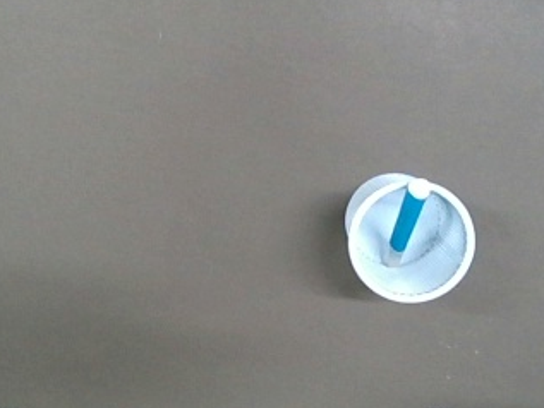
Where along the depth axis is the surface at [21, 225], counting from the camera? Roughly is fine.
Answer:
about 0.59 meters
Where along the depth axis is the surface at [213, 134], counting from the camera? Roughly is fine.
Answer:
about 0.57 meters
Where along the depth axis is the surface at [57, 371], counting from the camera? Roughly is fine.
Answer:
about 0.60 meters
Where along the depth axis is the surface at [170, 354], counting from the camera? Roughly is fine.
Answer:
about 0.60 meters
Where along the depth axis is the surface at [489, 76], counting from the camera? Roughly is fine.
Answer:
about 0.56 meters
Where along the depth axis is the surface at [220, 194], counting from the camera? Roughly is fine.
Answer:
about 0.58 meters
